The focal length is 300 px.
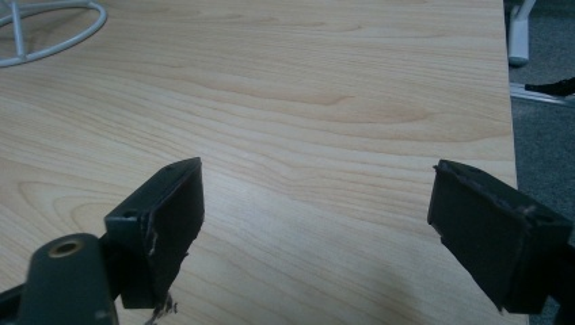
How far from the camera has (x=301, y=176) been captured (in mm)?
151

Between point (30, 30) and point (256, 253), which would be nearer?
point (256, 253)

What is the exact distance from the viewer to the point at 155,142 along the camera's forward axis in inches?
7.00

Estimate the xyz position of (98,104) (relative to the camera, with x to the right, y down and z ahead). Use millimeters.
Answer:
(-135, -41, 210)

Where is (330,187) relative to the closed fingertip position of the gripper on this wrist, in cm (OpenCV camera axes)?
(1.2, 0.6, 3.3)

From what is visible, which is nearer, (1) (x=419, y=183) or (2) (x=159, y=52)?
(1) (x=419, y=183)

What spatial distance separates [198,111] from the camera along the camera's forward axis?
0.19m

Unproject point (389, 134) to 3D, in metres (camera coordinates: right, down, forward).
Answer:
(0.058, -0.015, 0.165)

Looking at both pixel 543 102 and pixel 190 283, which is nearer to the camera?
pixel 190 283

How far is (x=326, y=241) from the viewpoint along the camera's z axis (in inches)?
4.99

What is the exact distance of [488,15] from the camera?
0.800 feet

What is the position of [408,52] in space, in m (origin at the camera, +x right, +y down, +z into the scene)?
(0.091, -0.082, 0.218)

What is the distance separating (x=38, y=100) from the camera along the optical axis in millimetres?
221

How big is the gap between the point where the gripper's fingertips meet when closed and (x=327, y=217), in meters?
0.03

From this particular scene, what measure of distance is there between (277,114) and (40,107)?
17.8 cm

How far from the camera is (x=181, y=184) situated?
0.08 meters

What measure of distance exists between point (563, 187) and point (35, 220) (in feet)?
3.64

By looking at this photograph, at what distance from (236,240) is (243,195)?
2.4 centimetres

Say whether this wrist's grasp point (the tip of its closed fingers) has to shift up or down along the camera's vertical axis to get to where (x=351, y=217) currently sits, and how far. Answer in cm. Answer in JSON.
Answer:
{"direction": "down", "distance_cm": 1.8}

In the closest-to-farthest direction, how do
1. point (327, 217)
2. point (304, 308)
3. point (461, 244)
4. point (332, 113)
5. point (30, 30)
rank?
1. point (461, 244)
2. point (304, 308)
3. point (327, 217)
4. point (332, 113)
5. point (30, 30)

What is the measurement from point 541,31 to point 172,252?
1.83 metres

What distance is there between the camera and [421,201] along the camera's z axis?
13.6 cm

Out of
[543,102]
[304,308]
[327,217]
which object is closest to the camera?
[304,308]

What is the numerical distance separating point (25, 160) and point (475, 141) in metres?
0.26

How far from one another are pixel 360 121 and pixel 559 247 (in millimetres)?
122

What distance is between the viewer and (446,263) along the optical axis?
0.12 meters

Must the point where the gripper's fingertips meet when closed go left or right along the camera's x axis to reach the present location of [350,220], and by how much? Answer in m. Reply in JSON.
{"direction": "right", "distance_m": 0.020}
